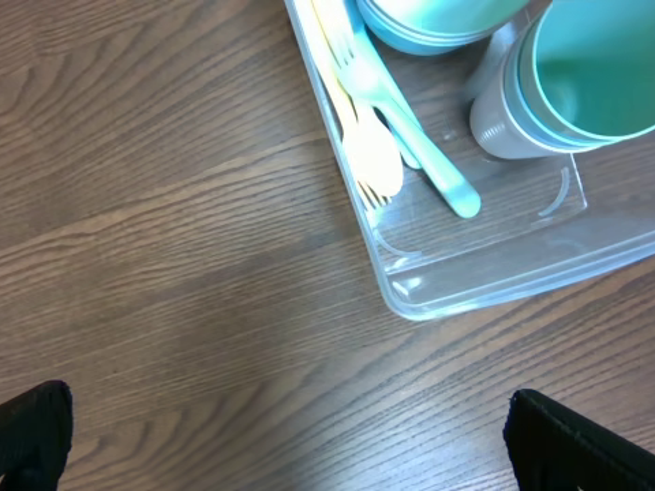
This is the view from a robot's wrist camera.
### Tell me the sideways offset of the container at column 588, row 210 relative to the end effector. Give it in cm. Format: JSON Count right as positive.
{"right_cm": 21.3}

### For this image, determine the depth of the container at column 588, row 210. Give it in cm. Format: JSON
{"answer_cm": 31.6}

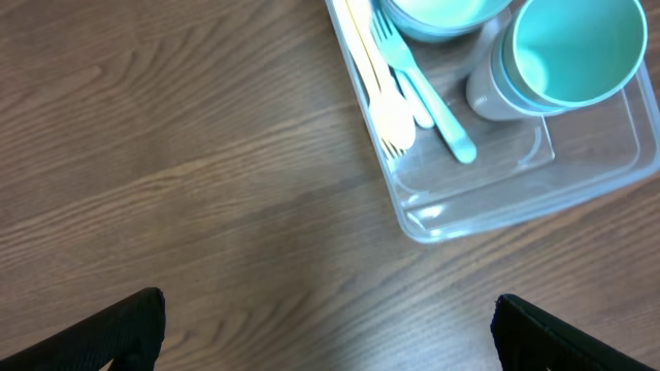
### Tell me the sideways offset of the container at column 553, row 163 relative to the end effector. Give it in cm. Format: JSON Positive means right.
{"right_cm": 21.0}

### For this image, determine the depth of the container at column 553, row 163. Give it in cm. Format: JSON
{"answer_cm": 31.5}

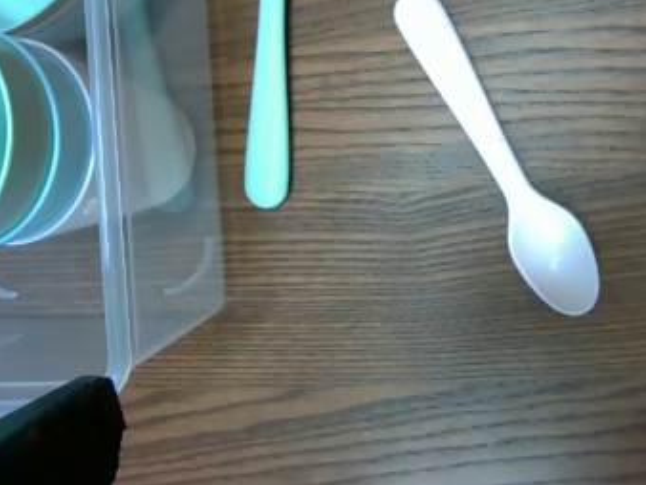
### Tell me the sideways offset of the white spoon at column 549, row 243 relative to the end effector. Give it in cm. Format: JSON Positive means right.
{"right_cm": 6.1}

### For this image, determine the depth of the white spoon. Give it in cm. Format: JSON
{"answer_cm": 26.6}

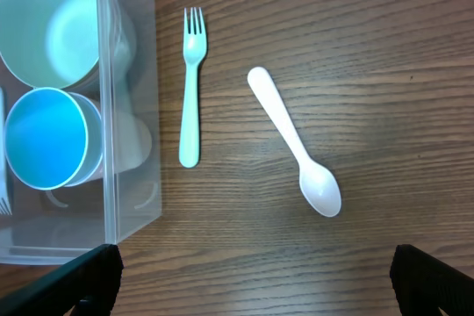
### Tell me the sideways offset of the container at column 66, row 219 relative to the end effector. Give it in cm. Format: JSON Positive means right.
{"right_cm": -21.8}

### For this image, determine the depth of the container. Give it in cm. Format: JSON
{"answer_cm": 32.9}

